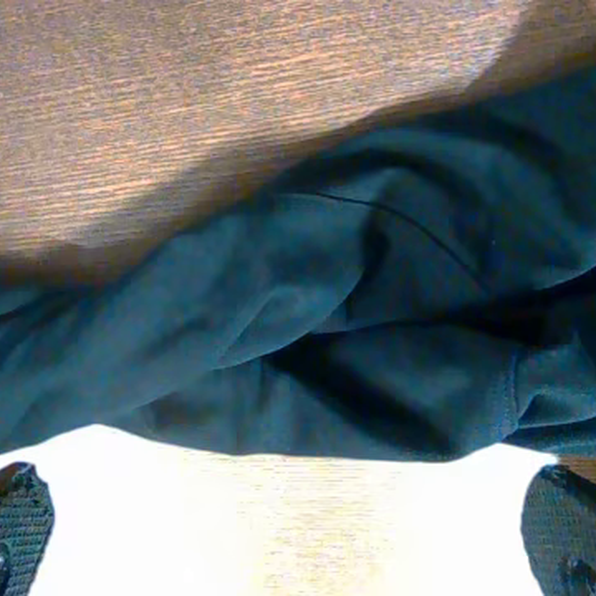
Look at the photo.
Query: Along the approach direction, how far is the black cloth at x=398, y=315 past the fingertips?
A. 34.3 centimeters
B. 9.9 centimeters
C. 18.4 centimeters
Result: B
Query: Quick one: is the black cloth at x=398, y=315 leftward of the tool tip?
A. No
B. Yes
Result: A
